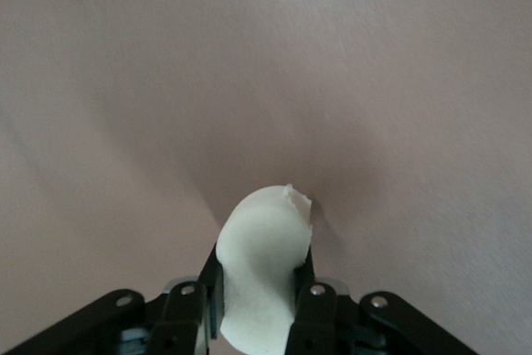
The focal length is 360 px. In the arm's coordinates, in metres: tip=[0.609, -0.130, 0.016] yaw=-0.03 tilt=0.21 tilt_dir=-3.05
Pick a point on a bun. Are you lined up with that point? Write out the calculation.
Bun: pixel (263, 272)
Going straight down, the gripper lands at: (261, 277)
Offset right in the image: about 0.009 m
Offset up in the image: about 0.018 m
Image right, in the arm's axes = (cos(yaw), sin(yaw)) = (cos(-0.03), sin(-0.03)) = (1.000, -0.030)
Image up, in the arm's axes = (-sin(yaw), cos(yaw)) = (0.030, 1.000)
Move = offset right * image right + offset up * image up = 0.009 * (1.000, -0.030) + 0.018 * (0.030, 1.000) = (0.010, 0.018) m
Goal = tip + move = (0.609, -0.130) + (0.010, 0.018) = (0.619, -0.112) m
Length of the move = sqrt(0.010^2 + 0.018^2) = 0.021 m
Lined up (within 0.02 m)? 0.021 >= 0.02, so no
